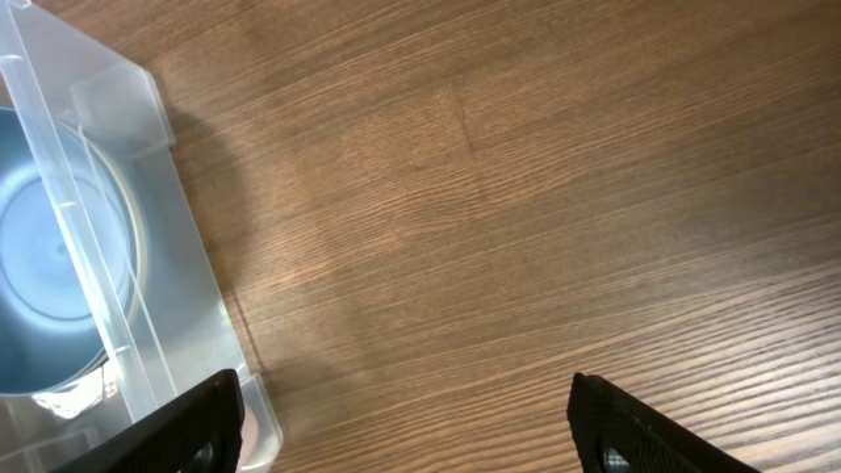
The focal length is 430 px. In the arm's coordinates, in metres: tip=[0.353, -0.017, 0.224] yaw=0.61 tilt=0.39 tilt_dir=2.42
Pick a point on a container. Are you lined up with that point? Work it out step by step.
Container: at (141, 297)
Spot straight below the gripper: (448, 266)
Gap right in the image: about -0.186 m
Gap up in the image: about -0.014 m
Image right, in the arm's axes = (cos(yaw), sin(yaw)) = (cos(0.61), sin(0.61)) = (0.820, 0.573)
Image up, in the arm's axes = (-sin(yaw), cos(yaw)) = (-0.573, 0.820)
Move = gap right * image right + gap up * image up = -0.186 * (0.820, 0.573) + (-0.014) * (-0.573, 0.820) = (-0.144, -0.118) m
New position = tip + move = (0.353, -0.017) + (-0.144, -0.118) = (0.209, -0.135) m
Length of the move = sqrt((-0.144)^2 + (-0.118)^2) = 0.186 m
Lined up (within 0.02 m)? 0.186 >= 0.02, so no
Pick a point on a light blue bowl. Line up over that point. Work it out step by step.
Light blue bowl: at (50, 343)
Spot straight below the gripper: (448, 266)
Gap right in the image: about -0.312 m
Gap up in the image: about -0.065 m
Image right, in the arm's axes = (cos(yaw), sin(yaw)) = (cos(0.61), sin(0.61)) = (0.820, 0.573)
Image up, in the arm's axes = (-sin(yaw), cos(yaw)) = (-0.573, 0.820)
Move = gap right * image right + gap up * image up = -0.312 * (0.820, 0.573) + (-0.065) * (-0.573, 0.820) = (-0.219, -0.232) m
New position = tip + move = (0.353, -0.017) + (-0.219, -0.232) = (0.134, -0.249) m
Length of the move = sqrt((-0.219)^2 + (-0.232)^2) = 0.319 m
Lined up before moving (within 0.02 m)? 0.319 >= 0.02, so no
